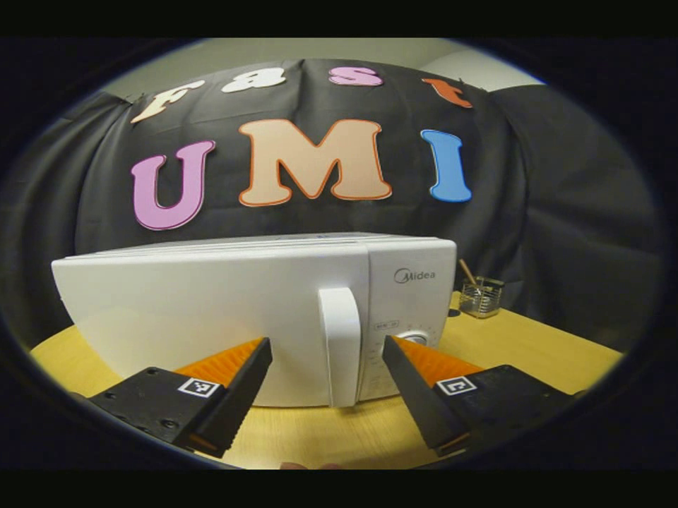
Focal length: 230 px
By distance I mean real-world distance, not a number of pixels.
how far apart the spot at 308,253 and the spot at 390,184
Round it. 48cm.
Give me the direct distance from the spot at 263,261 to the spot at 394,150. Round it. 56cm.
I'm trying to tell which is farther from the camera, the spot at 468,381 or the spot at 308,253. The spot at 308,253.
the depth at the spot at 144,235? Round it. 44cm.
